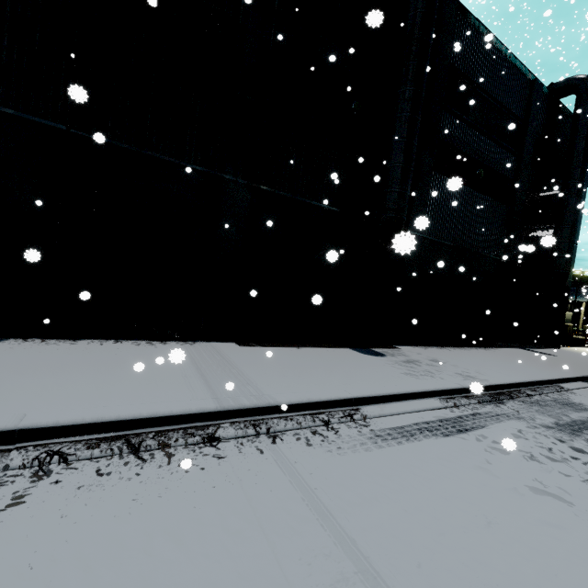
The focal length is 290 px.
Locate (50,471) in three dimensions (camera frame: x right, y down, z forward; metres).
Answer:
(-2.56, 1.88, 3.10)

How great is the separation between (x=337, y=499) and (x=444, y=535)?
3.56 ft

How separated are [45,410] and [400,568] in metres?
4.41

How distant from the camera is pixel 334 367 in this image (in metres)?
7.86

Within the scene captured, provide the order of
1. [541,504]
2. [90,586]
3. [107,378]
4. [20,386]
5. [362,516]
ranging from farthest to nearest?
[107,378] > [20,386] > [541,504] > [362,516] > [90,586]

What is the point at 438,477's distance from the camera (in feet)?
12.9

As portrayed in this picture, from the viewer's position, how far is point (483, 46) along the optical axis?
1397 centimetres

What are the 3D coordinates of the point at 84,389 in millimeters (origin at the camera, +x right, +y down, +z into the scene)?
(-3241, 1468, 4539)

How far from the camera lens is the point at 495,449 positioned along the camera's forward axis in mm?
4957

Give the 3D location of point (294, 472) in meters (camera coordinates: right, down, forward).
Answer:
(0.01, 2.21, 3.63)

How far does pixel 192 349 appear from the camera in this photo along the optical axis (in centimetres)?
768

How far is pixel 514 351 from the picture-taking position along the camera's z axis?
16156mm

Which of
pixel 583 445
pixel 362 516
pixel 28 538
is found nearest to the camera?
pixel 28 538

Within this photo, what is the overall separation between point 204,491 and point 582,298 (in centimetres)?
6529

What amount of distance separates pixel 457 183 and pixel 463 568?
11.2 feet

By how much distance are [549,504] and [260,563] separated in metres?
3.73

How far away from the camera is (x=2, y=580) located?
205cm

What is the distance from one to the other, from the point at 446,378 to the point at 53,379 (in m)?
8.97

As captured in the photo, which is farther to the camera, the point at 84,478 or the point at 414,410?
the point at 414,410

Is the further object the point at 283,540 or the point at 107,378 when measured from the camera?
the point at 107,378

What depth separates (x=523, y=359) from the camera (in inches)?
538

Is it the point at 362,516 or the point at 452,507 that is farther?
the point at 452,507

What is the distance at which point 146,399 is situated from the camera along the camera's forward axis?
4.50m
